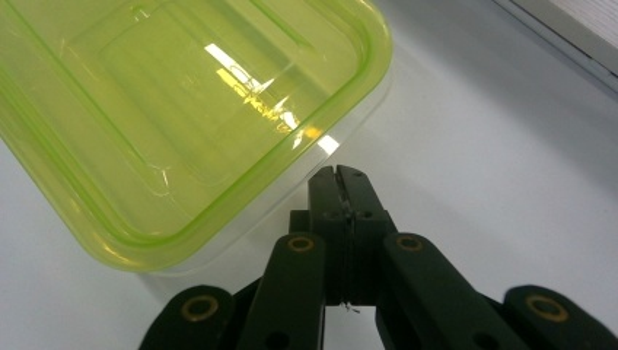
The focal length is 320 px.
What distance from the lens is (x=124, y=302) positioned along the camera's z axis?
0.13 meters

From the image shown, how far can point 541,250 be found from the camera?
0.13 metres

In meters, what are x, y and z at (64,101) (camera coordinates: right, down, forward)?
(-0.111, -0.033, 0.143)

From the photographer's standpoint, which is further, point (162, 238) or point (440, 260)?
point (162, 238)

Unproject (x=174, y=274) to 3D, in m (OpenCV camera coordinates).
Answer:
(-0.047, 0.035, 0.111)

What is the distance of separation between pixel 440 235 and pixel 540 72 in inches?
3.75

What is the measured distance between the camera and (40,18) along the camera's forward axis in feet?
0.53

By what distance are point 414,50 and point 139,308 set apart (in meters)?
0.17

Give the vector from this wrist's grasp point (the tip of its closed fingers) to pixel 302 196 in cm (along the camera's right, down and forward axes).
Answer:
(-1.1, 0.2, 1.1)

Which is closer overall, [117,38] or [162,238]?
[162,238]

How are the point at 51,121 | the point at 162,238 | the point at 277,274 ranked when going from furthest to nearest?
the point at 51,121 > the point at 162,238 > the point at 277,274

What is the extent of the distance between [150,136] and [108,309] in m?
0.07

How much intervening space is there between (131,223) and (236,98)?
0.217ft

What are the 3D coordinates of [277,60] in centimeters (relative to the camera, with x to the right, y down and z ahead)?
(-1.4, -5.3, 14.6)

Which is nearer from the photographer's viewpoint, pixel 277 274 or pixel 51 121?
pixel 277 274

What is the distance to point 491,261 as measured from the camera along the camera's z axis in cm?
12.9

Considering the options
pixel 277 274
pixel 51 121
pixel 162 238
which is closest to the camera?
pixel 277 274

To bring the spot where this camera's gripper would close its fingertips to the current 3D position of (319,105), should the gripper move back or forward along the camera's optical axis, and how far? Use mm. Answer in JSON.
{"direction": "forward", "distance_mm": 26}

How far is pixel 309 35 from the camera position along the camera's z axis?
15.2cm

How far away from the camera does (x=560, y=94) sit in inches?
5.82

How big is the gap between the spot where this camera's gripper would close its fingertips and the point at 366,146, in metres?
0.04

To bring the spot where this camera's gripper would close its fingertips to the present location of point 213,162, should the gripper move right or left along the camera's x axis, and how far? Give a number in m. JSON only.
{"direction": "left", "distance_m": 0.048}

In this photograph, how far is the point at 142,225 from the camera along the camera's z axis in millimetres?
120

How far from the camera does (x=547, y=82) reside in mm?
149

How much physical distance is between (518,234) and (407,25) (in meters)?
0.11

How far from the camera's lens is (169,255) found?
0.11m

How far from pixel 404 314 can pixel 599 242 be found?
0.403 feet
